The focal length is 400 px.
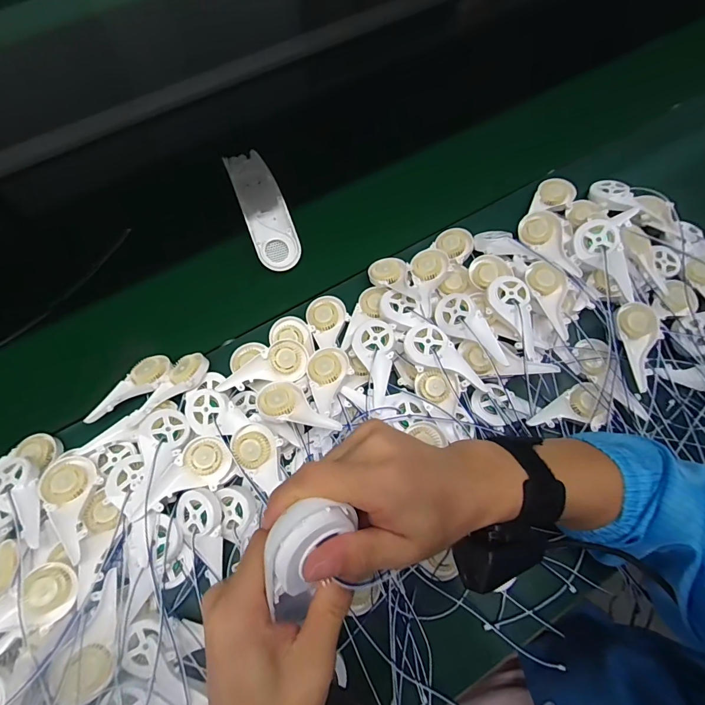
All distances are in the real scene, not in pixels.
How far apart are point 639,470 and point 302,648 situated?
0.26 metres

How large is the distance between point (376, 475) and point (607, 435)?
9.33 inches

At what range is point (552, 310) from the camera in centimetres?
39.9

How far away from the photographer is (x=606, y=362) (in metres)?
0.41

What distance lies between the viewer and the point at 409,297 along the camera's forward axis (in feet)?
1.39

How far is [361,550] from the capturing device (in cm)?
19.4

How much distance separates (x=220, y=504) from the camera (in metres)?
0.35

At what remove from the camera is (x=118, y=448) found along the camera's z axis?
38.9cm

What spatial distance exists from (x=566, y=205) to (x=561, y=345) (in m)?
0.20

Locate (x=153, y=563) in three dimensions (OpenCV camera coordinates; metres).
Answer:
(-0.165, 0.175, 0.329)

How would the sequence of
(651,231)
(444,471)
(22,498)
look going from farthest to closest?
(651,231) → (22,498) → (444,471)

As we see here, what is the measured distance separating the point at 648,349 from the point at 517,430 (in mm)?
157

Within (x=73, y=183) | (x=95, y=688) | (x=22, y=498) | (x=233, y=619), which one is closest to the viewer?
(x=233, y=619)

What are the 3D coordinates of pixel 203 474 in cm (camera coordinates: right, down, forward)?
(-13.7, 11.2, 36.4)

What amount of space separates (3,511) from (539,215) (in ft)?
2.00

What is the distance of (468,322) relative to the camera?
1.320 feet

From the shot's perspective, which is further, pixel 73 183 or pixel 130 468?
pixel 73 183

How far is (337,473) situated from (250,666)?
0.10 metres

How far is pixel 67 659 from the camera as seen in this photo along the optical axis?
1.014 feet

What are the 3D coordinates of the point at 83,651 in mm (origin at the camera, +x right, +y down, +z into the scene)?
(-211, 235, 311)

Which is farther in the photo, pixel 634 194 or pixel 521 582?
pixel 634 194

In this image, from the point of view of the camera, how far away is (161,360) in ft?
1.42
